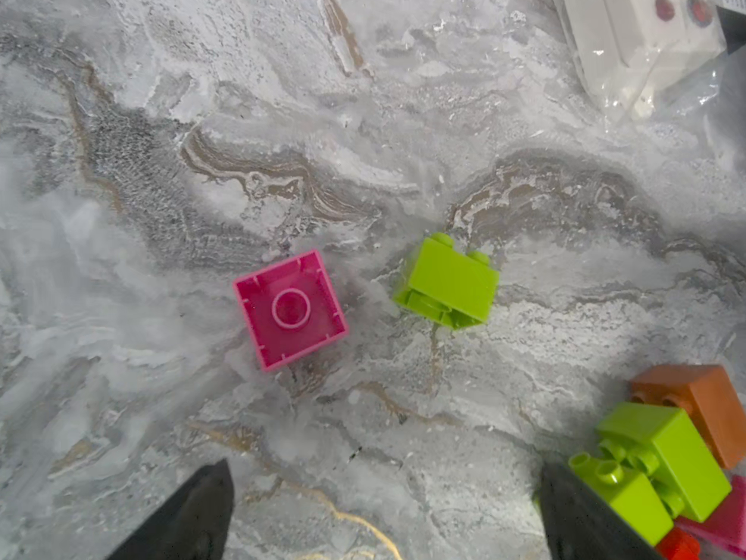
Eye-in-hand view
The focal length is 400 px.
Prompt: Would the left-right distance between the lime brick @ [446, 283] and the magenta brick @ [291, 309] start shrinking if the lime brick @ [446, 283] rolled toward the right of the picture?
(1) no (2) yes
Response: 1

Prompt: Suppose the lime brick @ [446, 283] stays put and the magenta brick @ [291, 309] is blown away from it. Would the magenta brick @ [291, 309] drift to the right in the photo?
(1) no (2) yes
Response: 1

